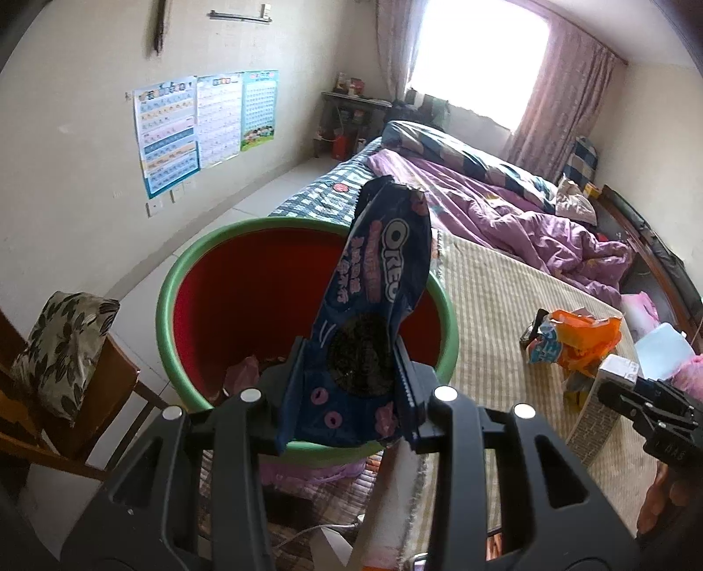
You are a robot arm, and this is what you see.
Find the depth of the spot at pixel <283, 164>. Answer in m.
2.19 m
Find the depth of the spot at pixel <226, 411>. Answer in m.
0.07 m
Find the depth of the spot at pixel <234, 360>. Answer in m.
0.30 m
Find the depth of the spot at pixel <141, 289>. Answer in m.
1.13 m
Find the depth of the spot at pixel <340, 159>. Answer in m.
2.65 m
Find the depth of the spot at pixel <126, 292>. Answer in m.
1.08 m
